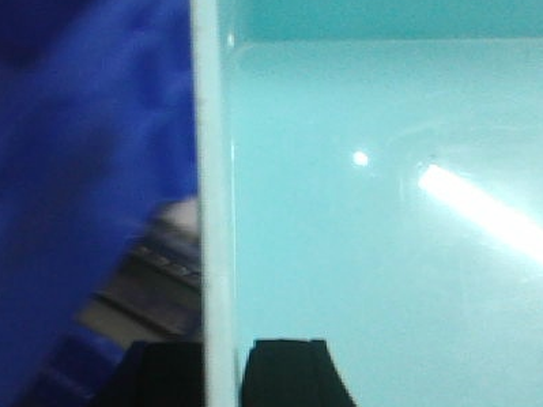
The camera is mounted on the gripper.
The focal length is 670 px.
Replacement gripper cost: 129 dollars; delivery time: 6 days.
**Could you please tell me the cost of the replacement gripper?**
129 dollars

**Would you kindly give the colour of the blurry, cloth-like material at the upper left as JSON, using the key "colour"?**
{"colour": "blue"}

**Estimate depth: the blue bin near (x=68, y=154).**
~26.2 cm.

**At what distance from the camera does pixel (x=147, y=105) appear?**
~31.1 cm.

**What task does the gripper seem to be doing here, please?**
Grasping a container's rim

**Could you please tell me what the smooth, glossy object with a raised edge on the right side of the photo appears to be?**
It appears to be a light turquoise bin or tray.

